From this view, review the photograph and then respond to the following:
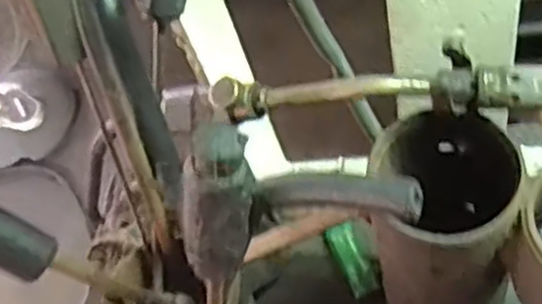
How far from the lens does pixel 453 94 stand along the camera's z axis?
0.383 m

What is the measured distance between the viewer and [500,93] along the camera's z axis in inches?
15.09

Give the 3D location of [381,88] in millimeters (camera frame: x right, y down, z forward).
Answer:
(62, -36, 404)

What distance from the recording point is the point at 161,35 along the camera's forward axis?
0.398 m

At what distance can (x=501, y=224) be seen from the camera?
371 millimetres

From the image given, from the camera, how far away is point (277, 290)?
613mm

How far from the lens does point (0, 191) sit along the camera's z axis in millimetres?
1971

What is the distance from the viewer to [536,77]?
0.381m

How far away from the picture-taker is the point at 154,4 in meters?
0.379

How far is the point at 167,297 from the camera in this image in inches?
18.37

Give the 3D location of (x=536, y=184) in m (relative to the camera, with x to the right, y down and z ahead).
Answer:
(0.143, 0.018, 0.371)
